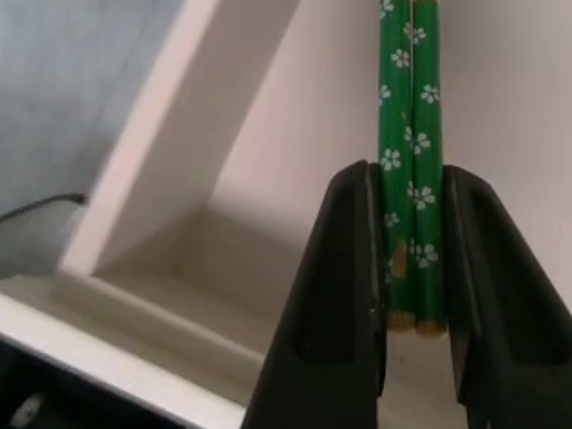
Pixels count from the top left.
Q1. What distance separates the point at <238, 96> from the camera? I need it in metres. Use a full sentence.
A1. The distance between the lens and the point at <238, 96> is 0.436 m.

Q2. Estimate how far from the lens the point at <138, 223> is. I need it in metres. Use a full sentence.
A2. From the viewpoint of this photo, the point at <138, 223> is 0.371 m away.

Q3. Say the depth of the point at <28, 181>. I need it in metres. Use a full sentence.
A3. The point at <28, 181> has a depth from the camera of 0.900 m.

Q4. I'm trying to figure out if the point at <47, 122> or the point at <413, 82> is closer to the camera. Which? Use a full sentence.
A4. Of the point at <47, 122> and the point at <413, 82>, the one in front from the camera's view is the point at <413, 82>.

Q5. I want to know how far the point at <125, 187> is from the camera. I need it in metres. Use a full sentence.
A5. Relative to the camera, the point at <125, 187> sits at a depth of 0.343 m.

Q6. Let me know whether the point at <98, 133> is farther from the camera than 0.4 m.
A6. Yep.

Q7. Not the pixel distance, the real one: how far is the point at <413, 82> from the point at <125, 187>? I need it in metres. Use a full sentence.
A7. The actual distance between the point at <413, 82> and the point at <125, 187> is close to 0.235 m.

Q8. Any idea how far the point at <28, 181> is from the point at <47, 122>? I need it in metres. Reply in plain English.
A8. Straight-line distance, the point at <28, 181> to the point at <47, 122>: 0.090 m.

